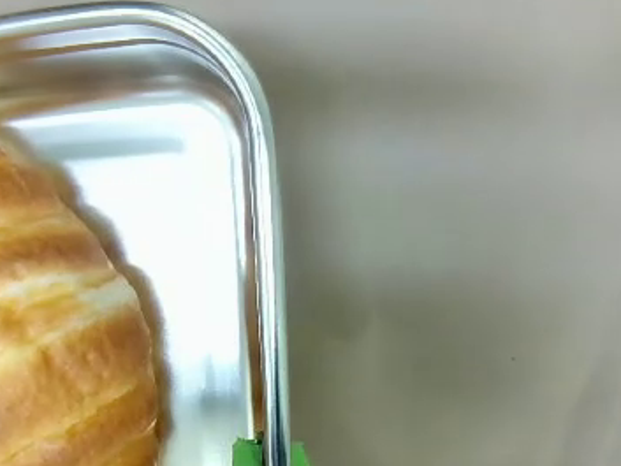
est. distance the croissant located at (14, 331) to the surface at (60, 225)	0.031 m
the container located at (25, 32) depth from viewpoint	0.134 m
